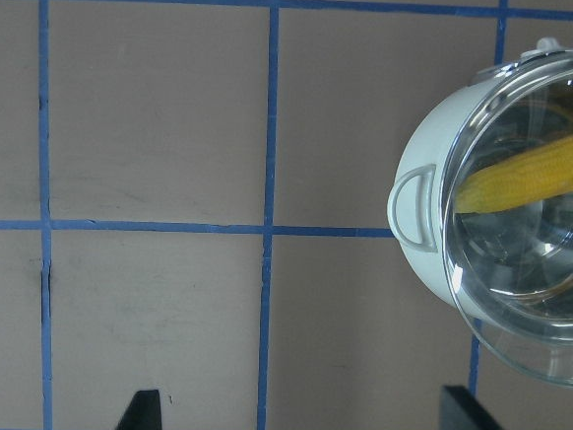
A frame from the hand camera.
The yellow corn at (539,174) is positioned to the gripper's right.
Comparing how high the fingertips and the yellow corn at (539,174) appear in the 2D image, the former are lower.
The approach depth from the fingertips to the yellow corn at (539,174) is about 0.253 meters.
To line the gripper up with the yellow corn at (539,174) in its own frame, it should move 0.235 meters right and 0.085 meters up.
